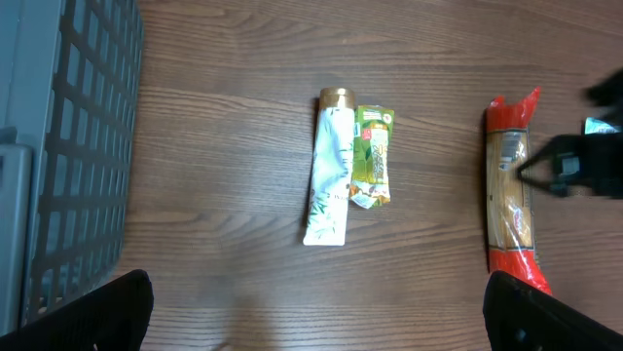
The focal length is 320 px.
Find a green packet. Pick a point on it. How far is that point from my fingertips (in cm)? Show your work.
Where the fingertips would meet: pixel (309, 288), depth ≈ 9.5 cm
Green packet: pixel (373, 116), depth ≈ 43.2 cm
Forward = object depth - fingertip depth = 43.2 - 9.5 = 33.7 cm
Right of the fingertips ≈ 8.3 cm
Down from the fingertips ≈ -11.6 cm
Total distance = √(forward² + right² + down²) = √(33.7² + 8.3² + (-11.6)²) = 36.6 cm
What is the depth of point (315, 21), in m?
0.470
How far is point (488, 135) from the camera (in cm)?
49.8
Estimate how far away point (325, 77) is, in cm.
46.7
